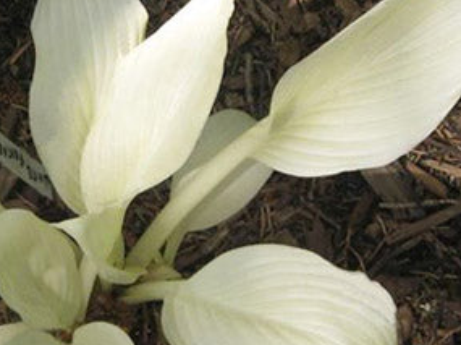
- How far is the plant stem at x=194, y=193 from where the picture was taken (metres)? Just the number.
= 0.695
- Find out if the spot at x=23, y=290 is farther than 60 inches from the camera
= Nope.
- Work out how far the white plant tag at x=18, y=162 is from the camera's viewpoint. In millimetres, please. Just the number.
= 711
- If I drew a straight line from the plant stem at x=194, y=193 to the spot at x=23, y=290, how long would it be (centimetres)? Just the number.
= 10.3
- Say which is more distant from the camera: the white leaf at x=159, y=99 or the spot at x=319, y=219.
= spot at x=319, y=219
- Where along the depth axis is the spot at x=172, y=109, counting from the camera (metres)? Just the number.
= 0.644
